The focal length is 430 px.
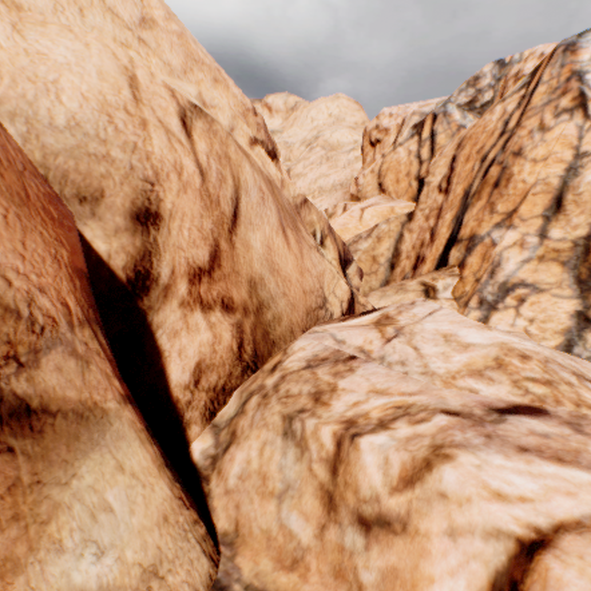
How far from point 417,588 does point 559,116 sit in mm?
15191

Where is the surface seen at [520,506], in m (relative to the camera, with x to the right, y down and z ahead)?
(1.37, 1.28, 2.38)

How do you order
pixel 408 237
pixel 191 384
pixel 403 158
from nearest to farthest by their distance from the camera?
1. pixel 191 384
2. pixel 408 237
3. pixel 403 158

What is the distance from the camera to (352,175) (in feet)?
128

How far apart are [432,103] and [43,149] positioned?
34355 mm

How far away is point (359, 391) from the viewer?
4.27 meters

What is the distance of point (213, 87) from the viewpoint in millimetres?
9083

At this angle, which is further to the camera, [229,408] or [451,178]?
[451,178]

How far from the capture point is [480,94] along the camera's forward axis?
29118 mm

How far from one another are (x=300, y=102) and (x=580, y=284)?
195ft

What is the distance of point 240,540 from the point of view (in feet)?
12.7

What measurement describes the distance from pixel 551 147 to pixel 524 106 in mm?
3989

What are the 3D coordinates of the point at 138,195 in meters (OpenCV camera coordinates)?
(-1.85, -1.15, 5.44)

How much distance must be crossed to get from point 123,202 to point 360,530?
171 inches

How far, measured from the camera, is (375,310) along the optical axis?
25.0 ft

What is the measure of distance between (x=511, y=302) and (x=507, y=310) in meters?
0.26

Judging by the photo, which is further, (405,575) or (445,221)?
(445,221)

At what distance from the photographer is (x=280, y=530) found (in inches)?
144

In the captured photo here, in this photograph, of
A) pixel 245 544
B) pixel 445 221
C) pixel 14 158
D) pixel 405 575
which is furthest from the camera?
pixel 445 221

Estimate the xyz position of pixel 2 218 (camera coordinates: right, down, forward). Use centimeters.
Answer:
(-202, -51, 320)

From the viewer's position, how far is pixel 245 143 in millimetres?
8989

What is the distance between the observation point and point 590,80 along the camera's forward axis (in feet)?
44.0

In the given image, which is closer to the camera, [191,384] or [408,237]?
[191,384]
